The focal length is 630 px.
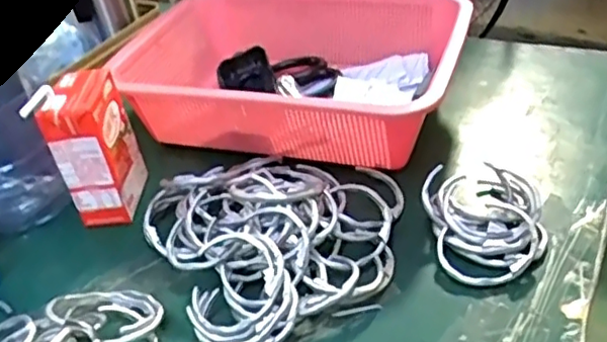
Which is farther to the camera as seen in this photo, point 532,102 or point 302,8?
point 302,8

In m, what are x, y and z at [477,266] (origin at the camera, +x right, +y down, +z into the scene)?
(0.117, 0.065, 0.428)

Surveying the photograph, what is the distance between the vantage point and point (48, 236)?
0.508 m

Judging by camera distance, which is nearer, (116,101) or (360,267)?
(360,267)

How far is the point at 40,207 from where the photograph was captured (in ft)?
1.758

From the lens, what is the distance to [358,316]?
406 mm

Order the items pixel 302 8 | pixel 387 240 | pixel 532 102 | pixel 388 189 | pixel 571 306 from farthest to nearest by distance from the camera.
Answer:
1. pixel 302 8
2. pixel 532 102
3. pixel 388 189
4. pixel 387 240
5. pixel 571 306

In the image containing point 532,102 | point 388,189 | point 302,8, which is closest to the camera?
point 388,189

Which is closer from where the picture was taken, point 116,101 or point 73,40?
point 116,101

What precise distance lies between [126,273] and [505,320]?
0.266m

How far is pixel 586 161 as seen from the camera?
1.667ft

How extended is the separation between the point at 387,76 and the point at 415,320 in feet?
0.859

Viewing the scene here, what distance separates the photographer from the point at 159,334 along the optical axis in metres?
0.413

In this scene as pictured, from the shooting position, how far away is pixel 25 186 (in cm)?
52.2

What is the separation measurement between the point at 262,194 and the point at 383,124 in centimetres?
10.9

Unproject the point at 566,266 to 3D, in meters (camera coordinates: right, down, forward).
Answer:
(0.176, 0.064, 0.424)

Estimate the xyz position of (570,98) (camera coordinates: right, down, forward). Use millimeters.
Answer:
(245, -66, 582)

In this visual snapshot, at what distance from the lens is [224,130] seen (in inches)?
21.05

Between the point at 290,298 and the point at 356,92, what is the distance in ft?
0.773

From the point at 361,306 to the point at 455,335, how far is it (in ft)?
0.202

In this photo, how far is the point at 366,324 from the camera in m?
0.399

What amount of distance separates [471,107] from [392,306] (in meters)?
0.248

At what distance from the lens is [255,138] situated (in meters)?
0.531
